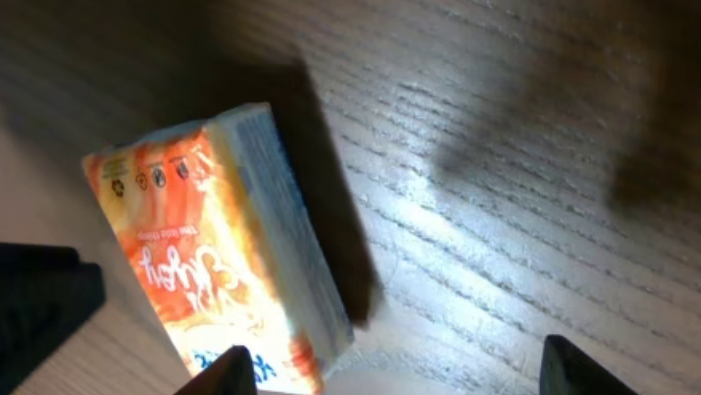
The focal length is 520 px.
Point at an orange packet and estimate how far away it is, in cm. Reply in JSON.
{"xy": [194, 187], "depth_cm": 11.8}
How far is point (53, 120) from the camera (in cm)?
17.4
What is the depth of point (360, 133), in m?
0.130
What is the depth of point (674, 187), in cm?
10.6
